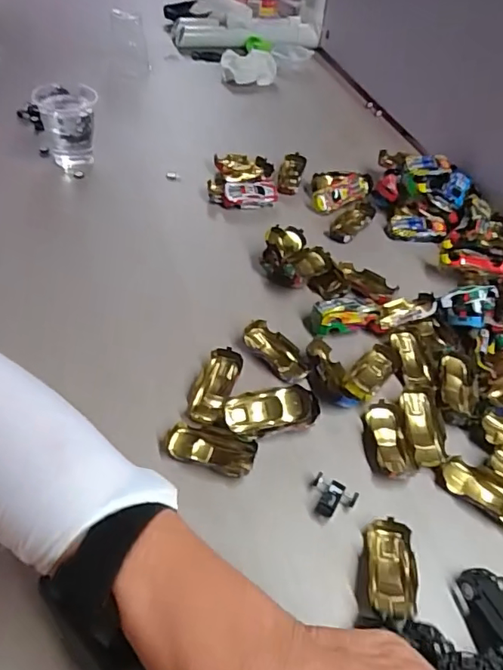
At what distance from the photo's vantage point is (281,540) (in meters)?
0.350

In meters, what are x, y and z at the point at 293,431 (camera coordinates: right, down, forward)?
(0.031, 0.072, 0.394)

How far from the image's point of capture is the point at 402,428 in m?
0.407

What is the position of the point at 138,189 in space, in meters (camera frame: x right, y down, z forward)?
(-0.131, -0.170, 0.615)

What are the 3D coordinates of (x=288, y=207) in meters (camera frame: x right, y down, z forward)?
(0.042, -0.145, 0.604)

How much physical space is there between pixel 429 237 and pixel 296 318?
193 mm

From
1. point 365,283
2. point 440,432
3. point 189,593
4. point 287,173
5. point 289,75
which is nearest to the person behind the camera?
point 189,593

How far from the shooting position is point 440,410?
405mm

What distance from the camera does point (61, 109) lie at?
23.23 inches

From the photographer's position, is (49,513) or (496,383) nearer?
(49,513)

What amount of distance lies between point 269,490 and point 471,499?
0.471 ft

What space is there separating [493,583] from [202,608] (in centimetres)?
21.2

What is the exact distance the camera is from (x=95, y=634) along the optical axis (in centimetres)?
23.8

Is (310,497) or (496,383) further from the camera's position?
(496,383)

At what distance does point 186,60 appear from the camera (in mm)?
854

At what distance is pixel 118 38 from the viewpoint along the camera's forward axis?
815 millimetres

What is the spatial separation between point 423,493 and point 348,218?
1.039ft

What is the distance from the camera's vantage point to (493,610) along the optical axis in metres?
0.315

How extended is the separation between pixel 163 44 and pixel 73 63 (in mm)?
161

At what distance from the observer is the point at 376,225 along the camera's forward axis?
590 millimetres

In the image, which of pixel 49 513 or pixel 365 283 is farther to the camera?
pixel 365 283

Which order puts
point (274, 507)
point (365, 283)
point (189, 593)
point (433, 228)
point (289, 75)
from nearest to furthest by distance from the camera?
point (189, 593) → point (274, 507) → point (365, 283) → point (433, 228) → point (289, 75)

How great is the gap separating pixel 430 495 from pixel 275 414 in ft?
0.410
